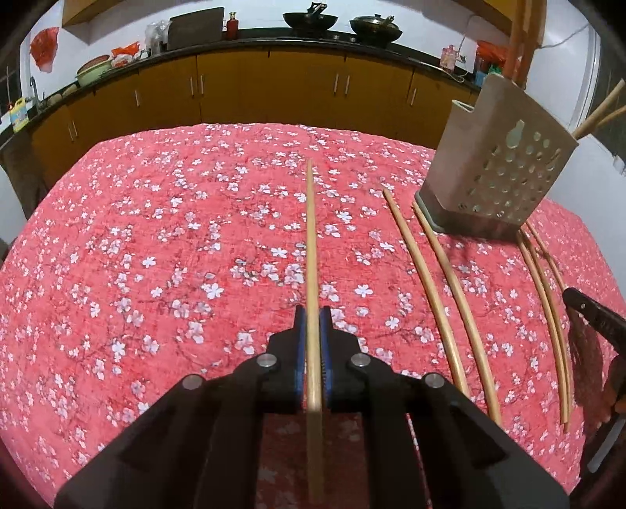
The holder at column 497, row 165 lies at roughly 13 cm from the camera.
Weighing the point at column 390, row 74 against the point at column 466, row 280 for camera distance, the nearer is the point at column 466, row 280.
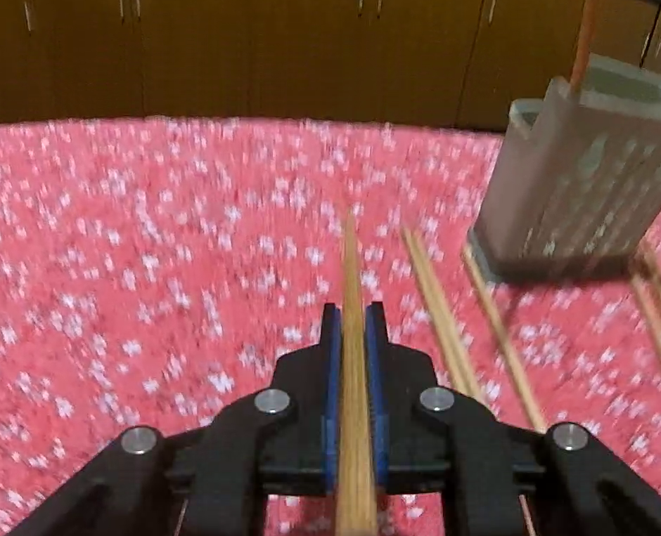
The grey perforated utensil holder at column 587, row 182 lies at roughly 21 cm from the camera.
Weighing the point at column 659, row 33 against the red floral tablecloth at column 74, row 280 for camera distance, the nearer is the red floral tablecloth at column 74, row 280.
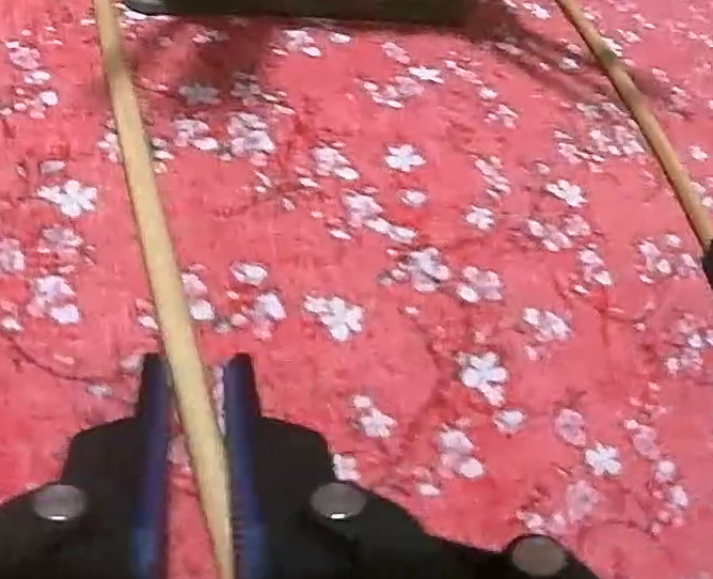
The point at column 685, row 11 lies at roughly 34 cm from the camera.
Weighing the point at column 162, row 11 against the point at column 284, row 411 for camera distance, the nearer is the point at column 284, row 411.
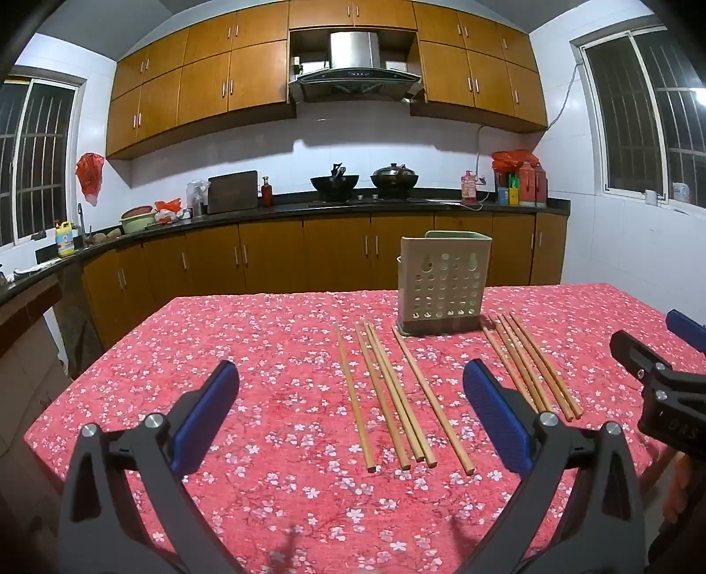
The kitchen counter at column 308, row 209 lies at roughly 142 cm from the camera.
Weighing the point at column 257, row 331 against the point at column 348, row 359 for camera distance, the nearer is the point at column 348, row 359.
